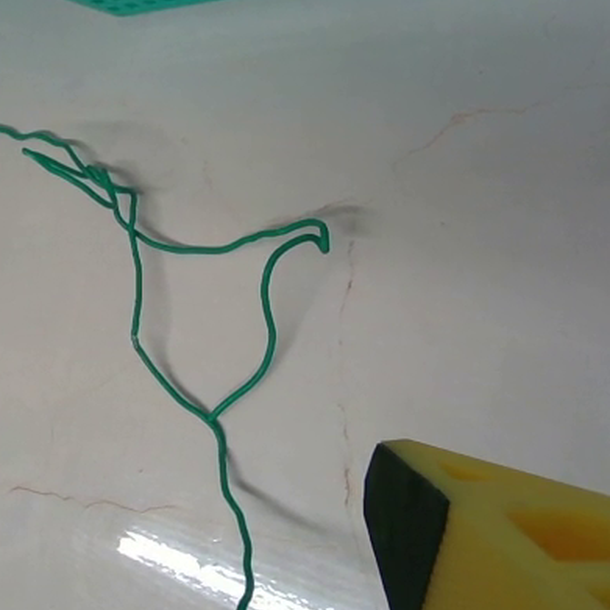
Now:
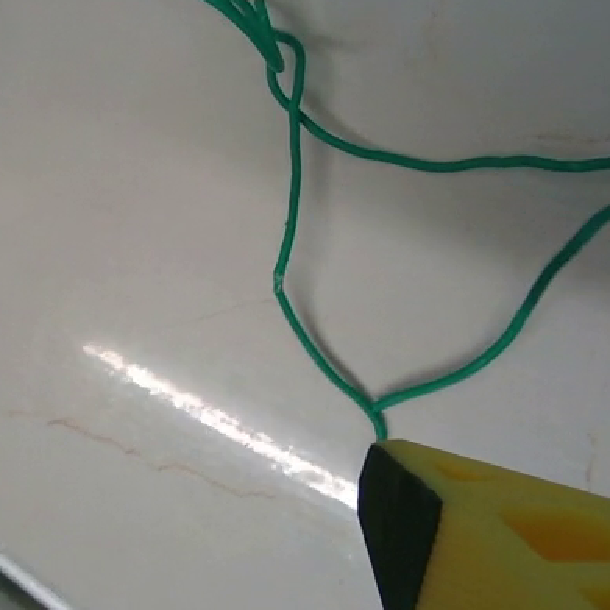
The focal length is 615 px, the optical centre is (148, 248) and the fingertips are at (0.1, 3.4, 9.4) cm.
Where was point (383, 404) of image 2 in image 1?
[215, 413]
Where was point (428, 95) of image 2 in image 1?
[209, 209]
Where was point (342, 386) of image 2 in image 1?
[189, 407]
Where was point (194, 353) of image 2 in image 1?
[98, 410]
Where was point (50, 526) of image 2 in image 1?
[16, 579]
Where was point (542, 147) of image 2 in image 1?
[273, 225]
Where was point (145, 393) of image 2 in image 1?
[71, 449]
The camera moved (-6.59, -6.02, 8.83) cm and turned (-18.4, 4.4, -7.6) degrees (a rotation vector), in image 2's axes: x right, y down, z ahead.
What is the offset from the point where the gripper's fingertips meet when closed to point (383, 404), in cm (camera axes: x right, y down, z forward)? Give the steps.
Match in image 1: (215, 413)
Lens distortion: small
Corrected for the turn = (215, 413) rotated by (18.4, -4.4, 7.6) degrees = (157, 216)
Parallax in x = 157 − 383 = -226 px
Pixels from centre = 157 − 148 = 9 px
Depth = (focal length × move right − pixels from centre × move ahead) / parallax = (615 × (-6.59) − 9 × 8.83) / (-226) = (-4052.85 − 79.47) / (-226) = -4132.32 / (-226) = 18.3 cm
Right of the camera = (x − centre x) × depth / focal length = (383 − 148) × 18.3 / 615 = 7.0 cm
Down from the camera = (y − centre y) × depth / focal length = (404 − 248) × 18.3 / 615 = 4.6 cm
Offset = (right, down, depth) − fingertips = (7.0, 4.6, 18.3) − (0.1, 3.4, 9.4) = (6.9, 1.2, 8.9) cm
If I closed now, would that point be between the fingertips? no
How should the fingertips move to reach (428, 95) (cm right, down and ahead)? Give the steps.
Match in image 1: (209, 209)
Lens distortion: small
Corrected for the turn = (209, 209) rotated by (18.4, -4.4, 7.6) degrees = (183, 7)
Parallax in x = 183 − 428 = -245 px
Pixels from centre = 183 − 148 = 35 px
Depth = (focal length × move right − pixels from centre × move ahead) / parallax = (615 × (-6.59) − 35 × 8.83) / (-245) = (-4052.85 − 309.05) / (-245) = -4361.9 / (-245) = 17.8 cm
Right of the camera = (x − centre x) × depth / focal length = (428 − 148) × 17.8 / 615 = 8.1 cm
Down from the camera = (y − centre y) × depth / focal length = (95 − 248) × 17.8 / 615 = -4.4 cm
Offset = (right, down, depth) − fingertips = (8.1, -4.4, 17.8) − (0.1, 3.4, 9.4) = (8.0, -7.8, 8.4) cm
If I closed now, would that point be between the fingertips? no
